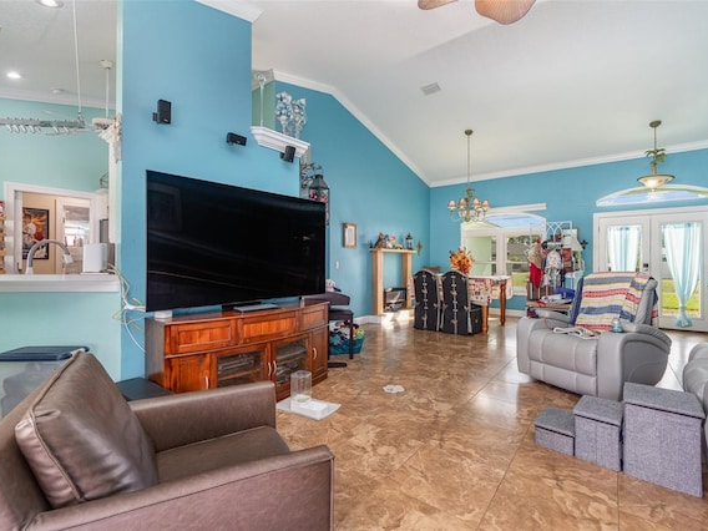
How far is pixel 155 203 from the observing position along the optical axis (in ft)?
8.10

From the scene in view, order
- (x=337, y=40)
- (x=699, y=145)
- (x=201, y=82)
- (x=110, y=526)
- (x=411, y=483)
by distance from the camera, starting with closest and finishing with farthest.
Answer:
(x=110, y=526)
(x=411, y=483)
(x=201, y=82)
(x=337, y=40)
(x=699, y=145)

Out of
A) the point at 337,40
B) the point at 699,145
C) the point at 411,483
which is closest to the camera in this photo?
the point at 411,483

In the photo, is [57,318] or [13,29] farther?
[13,29]

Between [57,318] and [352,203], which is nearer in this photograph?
[57,318]

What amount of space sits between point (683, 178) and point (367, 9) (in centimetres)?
581

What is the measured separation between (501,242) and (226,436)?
7.18m

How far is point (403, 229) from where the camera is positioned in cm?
756

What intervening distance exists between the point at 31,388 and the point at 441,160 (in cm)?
705

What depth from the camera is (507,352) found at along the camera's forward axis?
4358 mm

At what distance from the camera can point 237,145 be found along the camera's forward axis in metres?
3.23

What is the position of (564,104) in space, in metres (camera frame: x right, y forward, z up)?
(3.04, 4.97, 2.33)

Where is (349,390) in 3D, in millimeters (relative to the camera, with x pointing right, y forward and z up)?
(-33, 3160, -1121)

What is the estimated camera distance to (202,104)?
3.01 metres

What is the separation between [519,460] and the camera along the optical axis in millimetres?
2019

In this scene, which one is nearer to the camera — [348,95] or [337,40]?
[337,40]

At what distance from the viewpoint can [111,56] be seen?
389 cm

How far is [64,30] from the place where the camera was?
3.38 metres

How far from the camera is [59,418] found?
878mm

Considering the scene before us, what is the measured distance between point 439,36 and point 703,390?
13.1ft

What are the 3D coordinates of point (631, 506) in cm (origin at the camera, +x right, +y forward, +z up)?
(132, 162, -114)

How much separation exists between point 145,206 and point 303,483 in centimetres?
239

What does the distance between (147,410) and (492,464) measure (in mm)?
1801
